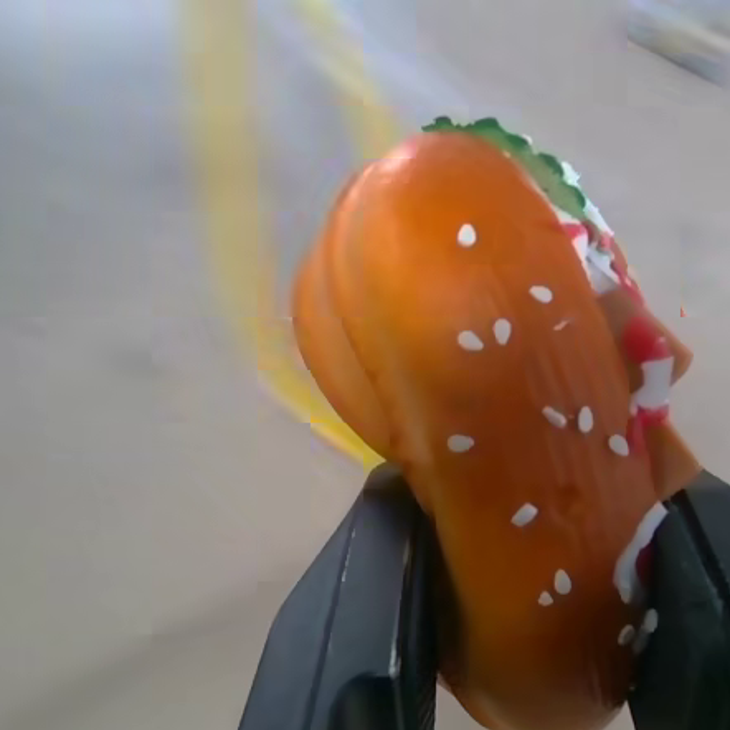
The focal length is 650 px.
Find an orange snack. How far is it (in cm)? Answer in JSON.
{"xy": [478, 331], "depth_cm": 6.2}
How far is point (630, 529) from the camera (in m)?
0.066
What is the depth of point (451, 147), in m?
0.070
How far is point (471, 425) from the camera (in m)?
0.063
